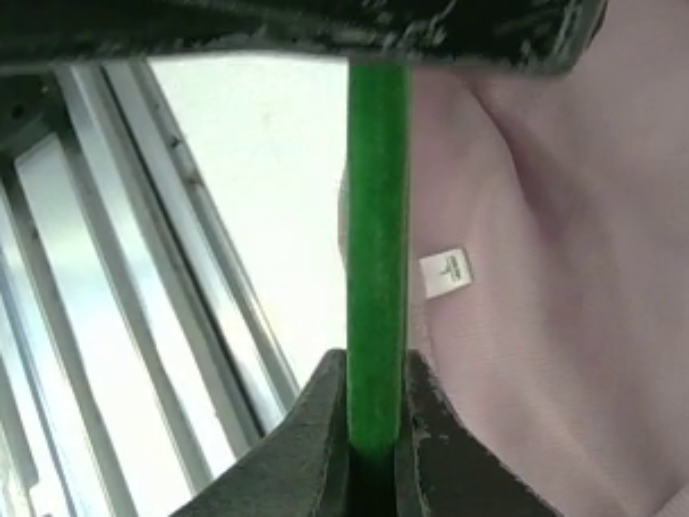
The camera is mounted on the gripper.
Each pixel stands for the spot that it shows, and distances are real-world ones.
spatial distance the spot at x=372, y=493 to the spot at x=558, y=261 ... 173 mm
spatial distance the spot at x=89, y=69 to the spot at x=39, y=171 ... 45 mm
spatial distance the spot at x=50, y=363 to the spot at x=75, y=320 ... 18 mm
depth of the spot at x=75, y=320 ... 326 mm
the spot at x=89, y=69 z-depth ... 358 mm
